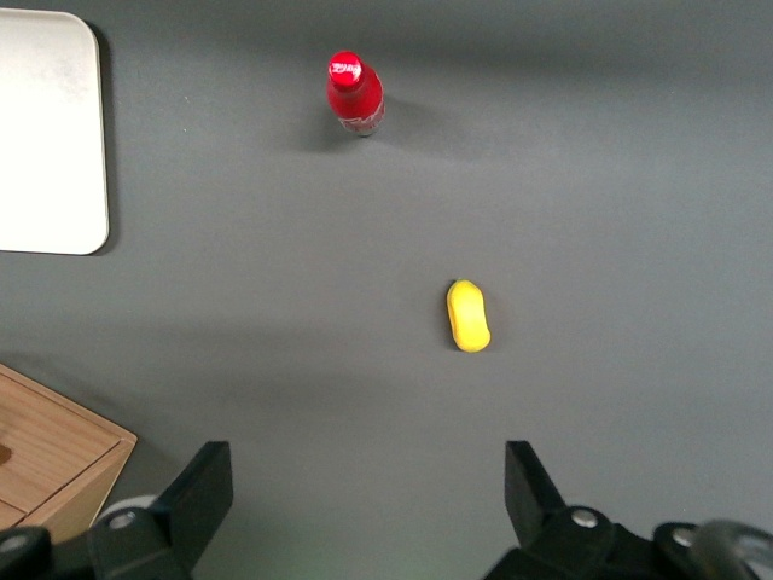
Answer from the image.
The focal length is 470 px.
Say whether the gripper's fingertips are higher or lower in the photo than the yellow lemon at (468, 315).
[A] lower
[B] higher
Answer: [A]
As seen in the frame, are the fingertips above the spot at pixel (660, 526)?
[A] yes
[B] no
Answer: [A]
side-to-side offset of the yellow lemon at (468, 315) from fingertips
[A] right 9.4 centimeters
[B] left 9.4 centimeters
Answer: [A]
